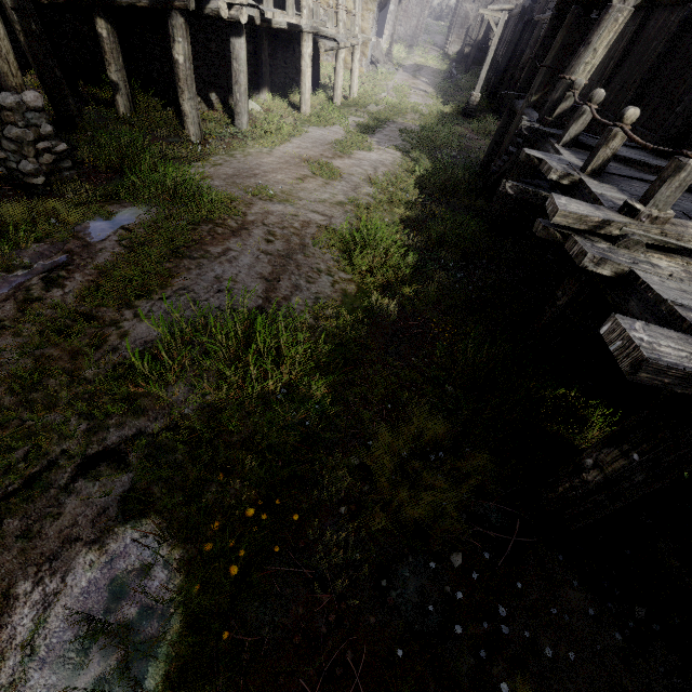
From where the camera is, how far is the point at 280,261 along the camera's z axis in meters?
5.02

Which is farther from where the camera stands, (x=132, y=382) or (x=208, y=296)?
(x=208, y=296)

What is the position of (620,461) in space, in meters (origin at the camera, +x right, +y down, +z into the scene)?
(1.94, 0.81, 2.45)

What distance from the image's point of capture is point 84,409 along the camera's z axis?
9.10ft

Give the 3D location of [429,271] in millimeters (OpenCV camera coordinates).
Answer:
(1417, -1253, 5852)

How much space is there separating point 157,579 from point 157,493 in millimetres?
533

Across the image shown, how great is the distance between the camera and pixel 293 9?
11320 mm

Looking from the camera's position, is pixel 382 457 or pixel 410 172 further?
pixel 410 172

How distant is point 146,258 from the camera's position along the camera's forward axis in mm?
4453

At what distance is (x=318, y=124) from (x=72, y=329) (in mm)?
11580

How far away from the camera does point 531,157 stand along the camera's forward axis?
4973mm

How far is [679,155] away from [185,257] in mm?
5513

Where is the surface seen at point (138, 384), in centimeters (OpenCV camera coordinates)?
(-181, 33, 302)

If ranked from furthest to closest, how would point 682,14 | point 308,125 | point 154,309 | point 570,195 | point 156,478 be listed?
1. point 308,125
2. point 682,14
3. point 570,195
4. point 154,309
5. point 156,478

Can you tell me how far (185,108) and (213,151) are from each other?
1.36 m

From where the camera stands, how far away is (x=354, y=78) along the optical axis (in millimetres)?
18531

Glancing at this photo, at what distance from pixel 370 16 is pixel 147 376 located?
3127 centimetres

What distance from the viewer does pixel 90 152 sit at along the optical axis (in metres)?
7.10

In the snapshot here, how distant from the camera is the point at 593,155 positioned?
4430 millimetres

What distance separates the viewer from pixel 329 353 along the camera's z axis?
155 inches

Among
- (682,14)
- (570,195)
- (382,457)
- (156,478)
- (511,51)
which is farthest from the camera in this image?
(511,51)

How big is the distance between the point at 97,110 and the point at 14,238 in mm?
7701

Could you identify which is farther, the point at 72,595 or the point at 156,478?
the point at 156,478
